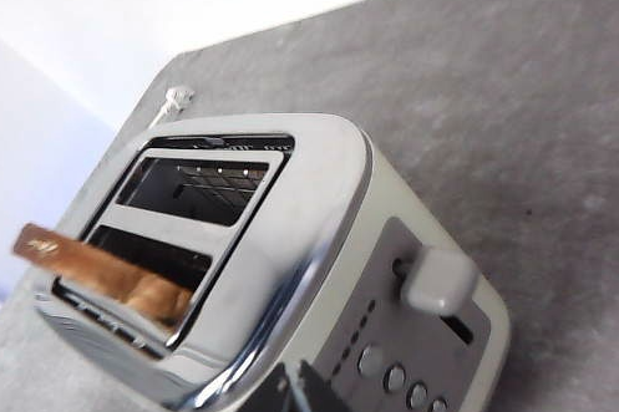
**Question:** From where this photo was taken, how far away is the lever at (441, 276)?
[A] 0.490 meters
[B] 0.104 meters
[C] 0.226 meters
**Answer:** [C]

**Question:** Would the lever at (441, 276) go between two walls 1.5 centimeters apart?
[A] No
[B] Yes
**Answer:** [A]

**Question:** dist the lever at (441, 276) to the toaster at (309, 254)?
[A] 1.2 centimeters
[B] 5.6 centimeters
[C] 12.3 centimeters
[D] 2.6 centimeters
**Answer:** [B]

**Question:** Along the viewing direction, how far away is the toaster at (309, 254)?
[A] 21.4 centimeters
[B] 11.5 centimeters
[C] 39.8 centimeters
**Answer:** [A]

